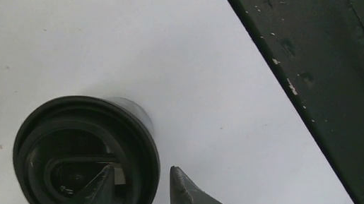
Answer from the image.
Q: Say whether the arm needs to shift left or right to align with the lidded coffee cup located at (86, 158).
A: left
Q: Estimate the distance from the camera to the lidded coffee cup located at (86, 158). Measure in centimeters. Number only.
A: 14.8
